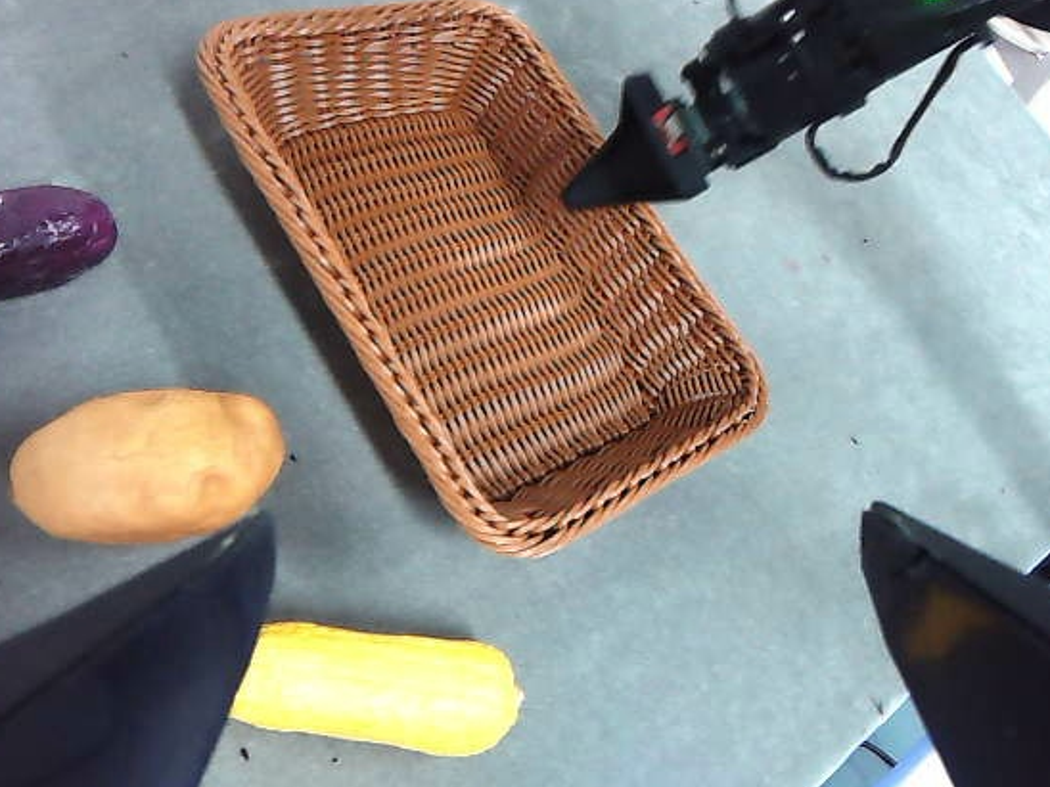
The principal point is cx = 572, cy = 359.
In the camera's frame, with x right, y up, z backward, what is the (x, y, z) position of the purple eggplant in inches? -8.9, 1.9, -14.0
How is the potato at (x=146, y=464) positioned relative to the camera? Give its x, y, z in inches, where the axes are x right, y up, z backward. -6.0, -1.5, -12.3
